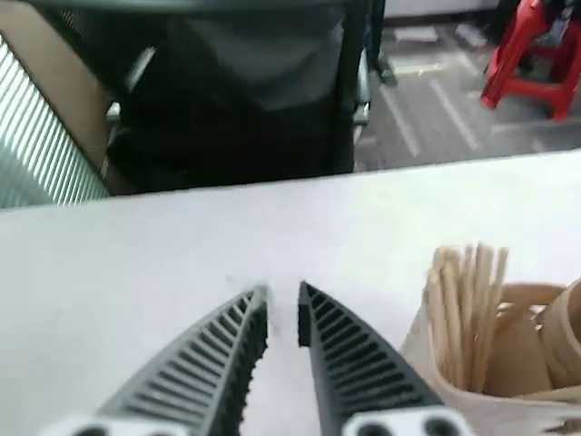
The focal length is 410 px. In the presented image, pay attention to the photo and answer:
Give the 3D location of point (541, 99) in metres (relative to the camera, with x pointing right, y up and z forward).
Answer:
(1.074, 0.468, 1.710)

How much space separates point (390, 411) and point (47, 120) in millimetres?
980

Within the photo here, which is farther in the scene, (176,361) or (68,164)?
(68,164)

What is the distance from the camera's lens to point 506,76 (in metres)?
1.691

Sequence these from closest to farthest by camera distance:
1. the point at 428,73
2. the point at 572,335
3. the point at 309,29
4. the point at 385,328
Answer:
1. the point at 572,335
2. the point at 385,328
3. the point at 309,29
4. the point at 428,73

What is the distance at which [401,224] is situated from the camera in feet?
1.517

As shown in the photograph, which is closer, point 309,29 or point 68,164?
point 309,29

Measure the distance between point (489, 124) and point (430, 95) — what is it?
0.900ft

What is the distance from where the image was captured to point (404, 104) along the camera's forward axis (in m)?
1.780

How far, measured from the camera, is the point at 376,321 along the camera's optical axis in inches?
15.86

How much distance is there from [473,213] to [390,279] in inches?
5.17

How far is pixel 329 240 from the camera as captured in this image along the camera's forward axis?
45.3 cm

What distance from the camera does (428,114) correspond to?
175.1 cm

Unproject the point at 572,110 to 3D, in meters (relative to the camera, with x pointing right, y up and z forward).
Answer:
(1.234, 0.435, 1.751)

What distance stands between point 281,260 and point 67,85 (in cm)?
85.6

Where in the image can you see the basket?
(490, 401)

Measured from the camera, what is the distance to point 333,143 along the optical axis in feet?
2.489

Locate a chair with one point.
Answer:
[254, 100]

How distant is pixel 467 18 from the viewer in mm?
2194
